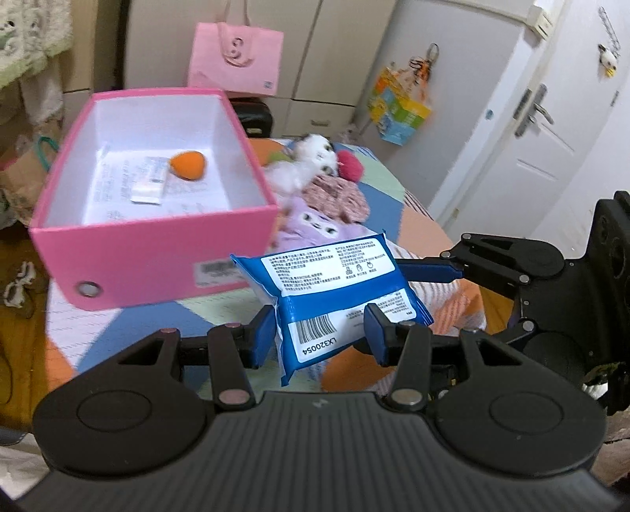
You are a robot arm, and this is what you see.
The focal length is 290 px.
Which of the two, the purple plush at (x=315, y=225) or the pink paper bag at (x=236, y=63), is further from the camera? The more distant is the pink paper bag.
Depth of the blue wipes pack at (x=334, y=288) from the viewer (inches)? It's about 7.0 inches away.
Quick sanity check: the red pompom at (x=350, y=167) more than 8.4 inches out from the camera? Yes.
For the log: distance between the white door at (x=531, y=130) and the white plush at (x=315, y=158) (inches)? Around 36.4 inches.
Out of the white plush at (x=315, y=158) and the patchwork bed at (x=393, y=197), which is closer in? The white plush, I think.
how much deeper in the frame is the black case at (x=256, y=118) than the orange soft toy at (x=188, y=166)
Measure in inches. 22.4 inches more distance.
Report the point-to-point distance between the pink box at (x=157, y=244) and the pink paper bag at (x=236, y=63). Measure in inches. Roughly 35.5 inches in a straight line.
